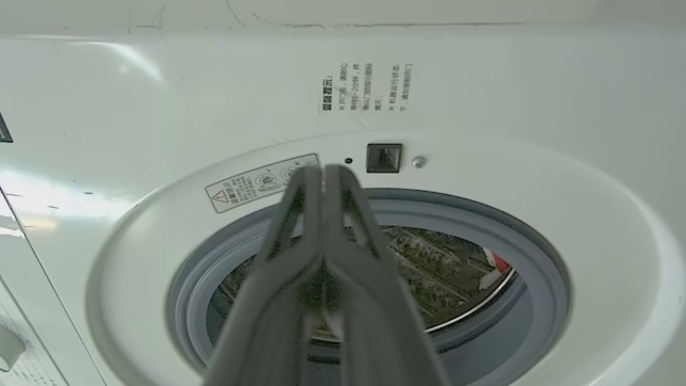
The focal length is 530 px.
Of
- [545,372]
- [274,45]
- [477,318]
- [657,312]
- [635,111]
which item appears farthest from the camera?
[477,318]

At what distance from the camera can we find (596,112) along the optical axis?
294 millimetres

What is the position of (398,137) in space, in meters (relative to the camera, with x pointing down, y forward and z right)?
(-0.035, 0.324, 0.034)

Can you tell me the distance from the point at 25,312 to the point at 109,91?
0.248 metres

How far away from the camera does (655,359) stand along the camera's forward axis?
1.586 ft

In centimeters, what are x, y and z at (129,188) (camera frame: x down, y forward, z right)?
(-0.3, 32.1, -13.3)

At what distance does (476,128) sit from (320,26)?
0.347ft

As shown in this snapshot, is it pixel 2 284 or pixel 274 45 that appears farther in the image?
pixel 2 284

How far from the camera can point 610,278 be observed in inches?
17.10

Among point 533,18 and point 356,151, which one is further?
point 356,151

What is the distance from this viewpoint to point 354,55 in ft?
0.864

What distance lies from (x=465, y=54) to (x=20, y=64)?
229mm

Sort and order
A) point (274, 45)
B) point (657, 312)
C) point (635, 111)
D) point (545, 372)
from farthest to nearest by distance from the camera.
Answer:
point (545, 372), point (657, 312), point (635, 111), point (274, 45)

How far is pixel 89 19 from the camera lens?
25.6cm

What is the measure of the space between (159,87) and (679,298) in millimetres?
413

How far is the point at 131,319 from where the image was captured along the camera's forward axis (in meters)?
0.448

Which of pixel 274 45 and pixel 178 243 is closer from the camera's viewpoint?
pixel 274 45

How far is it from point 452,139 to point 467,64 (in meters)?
0.066

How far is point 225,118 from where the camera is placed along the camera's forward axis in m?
0.287

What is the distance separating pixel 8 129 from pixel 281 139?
156mm

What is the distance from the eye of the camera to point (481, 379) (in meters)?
0.544

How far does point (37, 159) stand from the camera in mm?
304

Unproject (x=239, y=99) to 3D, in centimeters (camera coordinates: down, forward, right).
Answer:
(-5.0, 27.8, -5.6)
